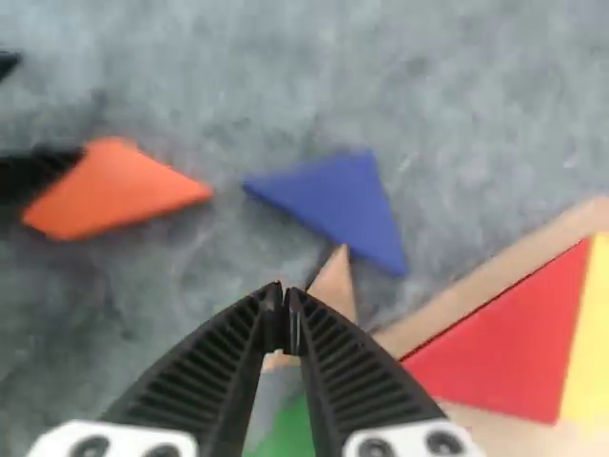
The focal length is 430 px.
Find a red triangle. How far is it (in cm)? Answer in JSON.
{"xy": [501, 361], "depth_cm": 15.0}
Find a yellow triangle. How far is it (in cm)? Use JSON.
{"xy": [584, 407], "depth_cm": 15.2}
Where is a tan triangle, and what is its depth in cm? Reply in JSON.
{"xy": [330, 288], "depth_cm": 14.4}
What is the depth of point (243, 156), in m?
0.151
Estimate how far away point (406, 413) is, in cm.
8.2
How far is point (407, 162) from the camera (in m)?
0.160
